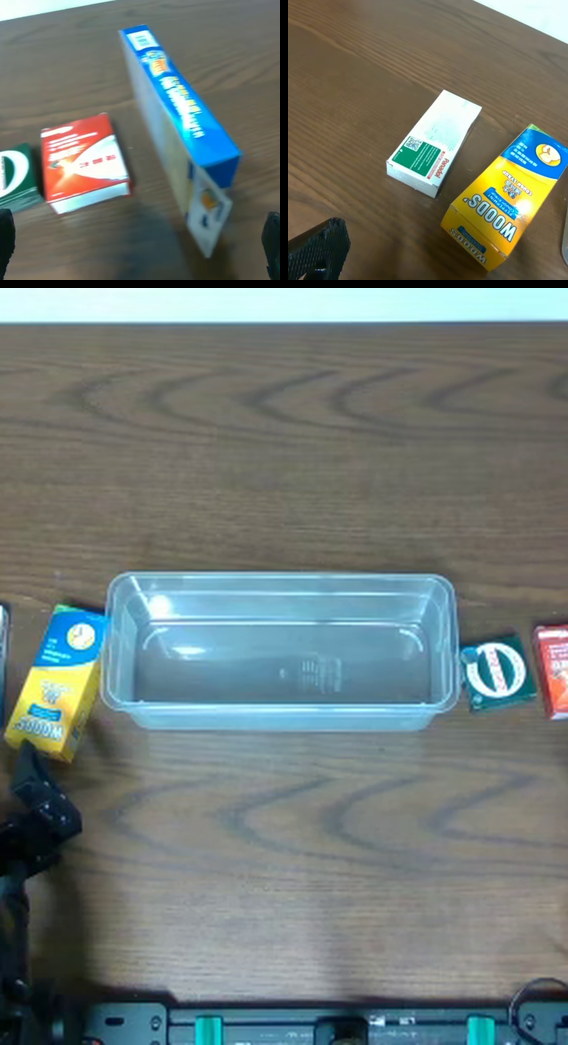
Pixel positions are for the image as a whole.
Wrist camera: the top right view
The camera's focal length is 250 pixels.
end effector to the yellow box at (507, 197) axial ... 0.10 meters
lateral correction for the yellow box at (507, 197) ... right
